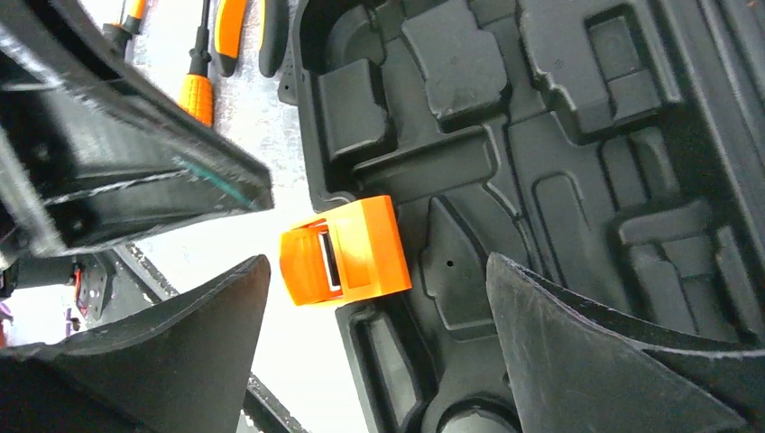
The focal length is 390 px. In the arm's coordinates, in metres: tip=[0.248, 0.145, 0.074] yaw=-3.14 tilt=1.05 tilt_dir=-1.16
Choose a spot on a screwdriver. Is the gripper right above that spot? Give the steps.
Screwdriver: pixel (195, 101)
Going straight down, the gripper lands at: (377, 262)
Gap right in the picture: about -0.214 m
Gap up in the picture: about 0.116 m
Picture right, in the arm's axes = (cos(yaw), sin(yaw)) = (cos(-3.14), sin(-3.14)) = (-1.000, -0.002)
Picture up, in the arm's axes = (-sin(yaw), cos(yaw)) = (0.002, -1.000)
Move = gap right * picture right + gap up * picture up = -0.214 * (-1.000, -0.002) + 0.116 * (0.002, -1.000) = (0.214, -0.116) m
New position = tip + move = (0.248, 0.145) + (0.214, -0.116) = (0.462, 0.029) m
Distance to move = sqrt(0.214^2 + (-0.116)^2) = 0.243 m
Lined up (within 0.02 m)? 0.243 >= 0.02, so no
